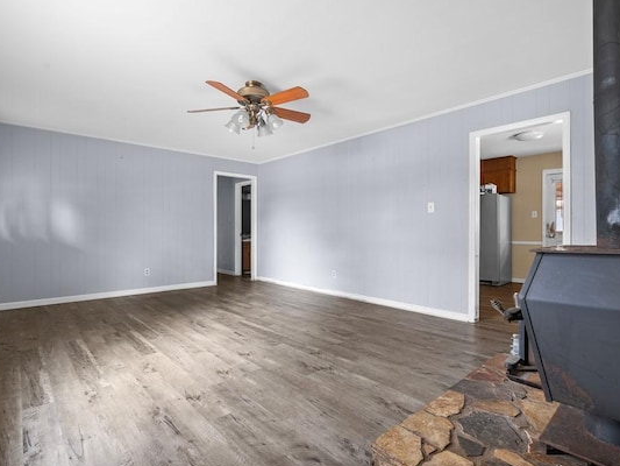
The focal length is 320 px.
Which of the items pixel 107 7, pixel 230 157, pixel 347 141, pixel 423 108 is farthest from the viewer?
pixel 230 157

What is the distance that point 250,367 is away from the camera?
95.4 inches

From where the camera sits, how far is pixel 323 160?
17.6 ft

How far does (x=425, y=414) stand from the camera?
3.93 feet

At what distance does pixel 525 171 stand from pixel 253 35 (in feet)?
19.5

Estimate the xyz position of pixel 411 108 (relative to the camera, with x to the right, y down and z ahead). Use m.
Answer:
(1.16, -1.42, 3.78)

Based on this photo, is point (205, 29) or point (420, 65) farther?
point (420, 65)

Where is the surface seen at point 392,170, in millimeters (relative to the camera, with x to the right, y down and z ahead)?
(1101, -829, 4380)

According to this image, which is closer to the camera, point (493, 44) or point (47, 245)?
point (493, 44)

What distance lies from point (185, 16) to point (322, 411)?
2605 millimetres

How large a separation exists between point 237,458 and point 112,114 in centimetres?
401

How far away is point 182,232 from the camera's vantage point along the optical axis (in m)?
5.62

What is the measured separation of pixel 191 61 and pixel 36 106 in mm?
2318

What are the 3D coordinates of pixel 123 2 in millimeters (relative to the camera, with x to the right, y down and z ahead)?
(-1146, -1412, 1979)

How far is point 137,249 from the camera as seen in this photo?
202 inches

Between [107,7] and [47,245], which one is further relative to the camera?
[47,245]

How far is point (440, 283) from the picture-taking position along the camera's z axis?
12.7 ft

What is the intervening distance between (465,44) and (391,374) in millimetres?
2497

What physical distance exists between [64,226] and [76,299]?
106 cm

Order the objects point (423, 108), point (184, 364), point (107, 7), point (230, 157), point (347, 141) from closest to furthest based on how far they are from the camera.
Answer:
1. point (107, 7)
2. point (184, 364)
3. point (423, 108)
4. point (347, 141)
5. point (230, 157)

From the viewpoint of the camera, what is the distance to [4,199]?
4.05m

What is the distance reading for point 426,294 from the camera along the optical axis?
158 inches

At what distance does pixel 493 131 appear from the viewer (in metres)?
3.47
